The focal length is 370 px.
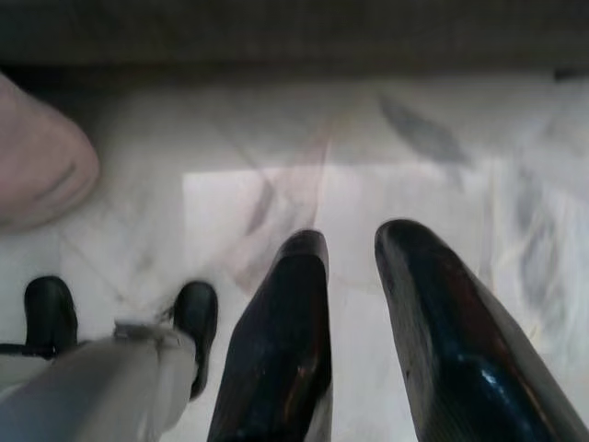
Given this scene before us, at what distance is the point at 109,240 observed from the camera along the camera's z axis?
24.88 inches

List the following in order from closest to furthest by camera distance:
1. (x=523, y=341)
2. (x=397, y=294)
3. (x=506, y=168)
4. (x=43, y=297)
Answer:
(x=523, y=341) → (x=397, y=294) → (x=43, y=297) → (x=506, y=168)

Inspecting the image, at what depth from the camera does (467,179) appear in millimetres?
733

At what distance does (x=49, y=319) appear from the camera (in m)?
0.57

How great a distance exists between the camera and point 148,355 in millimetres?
297

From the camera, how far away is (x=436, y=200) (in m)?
0.72

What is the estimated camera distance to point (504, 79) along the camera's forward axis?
2.703 feet

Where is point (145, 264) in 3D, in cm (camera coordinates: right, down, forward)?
(-25.7, 8.7, 63.9)

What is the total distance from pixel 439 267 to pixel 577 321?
0.86 meters

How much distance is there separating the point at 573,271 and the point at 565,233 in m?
0.08

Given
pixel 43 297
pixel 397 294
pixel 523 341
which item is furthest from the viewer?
pixel 43 297

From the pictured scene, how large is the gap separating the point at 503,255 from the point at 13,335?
0.89 meters

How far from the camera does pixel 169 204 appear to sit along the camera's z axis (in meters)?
0.65

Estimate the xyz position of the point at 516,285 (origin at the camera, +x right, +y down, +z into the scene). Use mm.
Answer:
(432, 139, 710)

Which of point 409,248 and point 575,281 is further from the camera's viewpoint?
point 575,281

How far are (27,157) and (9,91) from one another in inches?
3.25

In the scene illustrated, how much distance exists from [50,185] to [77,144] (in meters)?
0.07

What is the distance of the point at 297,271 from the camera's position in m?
0.07

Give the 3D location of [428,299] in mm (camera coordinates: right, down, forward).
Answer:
(24, 15, 65)

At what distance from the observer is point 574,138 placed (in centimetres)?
79.7

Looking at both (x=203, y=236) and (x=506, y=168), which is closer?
(x=203, y=236)

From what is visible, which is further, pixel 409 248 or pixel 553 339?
pixel 553 339

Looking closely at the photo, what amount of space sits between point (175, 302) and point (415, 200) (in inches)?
18.89
